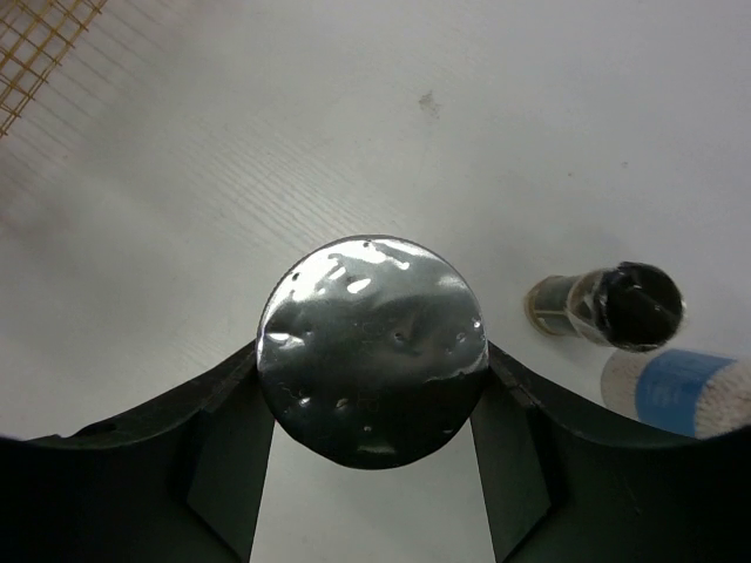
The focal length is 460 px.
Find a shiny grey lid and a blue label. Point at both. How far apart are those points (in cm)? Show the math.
Shiny grey lid: at (371, 348), depth: about 11.1 cm
Blue label: at (671, 384), depth: about 24.2 cm
Offset across the image: about 16.4 cm
Depth offset = 24.2 - 11.1 = 13.1 cm
Distance = sqrt(offset across the image^2 + depth offset^2) = sqrt(16.4^2 + 13.1^2) = 21.0 cm
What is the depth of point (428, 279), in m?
0.113
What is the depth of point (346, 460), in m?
0.112
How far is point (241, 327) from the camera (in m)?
0.308
